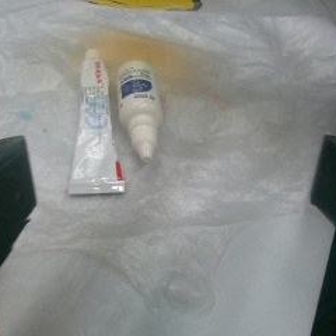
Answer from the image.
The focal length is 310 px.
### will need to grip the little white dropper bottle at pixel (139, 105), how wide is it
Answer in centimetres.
about 2.9 centimetres

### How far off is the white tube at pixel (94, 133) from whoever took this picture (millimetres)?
about 208 millimetres

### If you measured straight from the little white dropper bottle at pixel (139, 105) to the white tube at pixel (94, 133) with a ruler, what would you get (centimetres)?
about 3.6 centimetres

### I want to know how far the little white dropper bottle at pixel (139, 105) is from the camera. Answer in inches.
about 8.0 inches

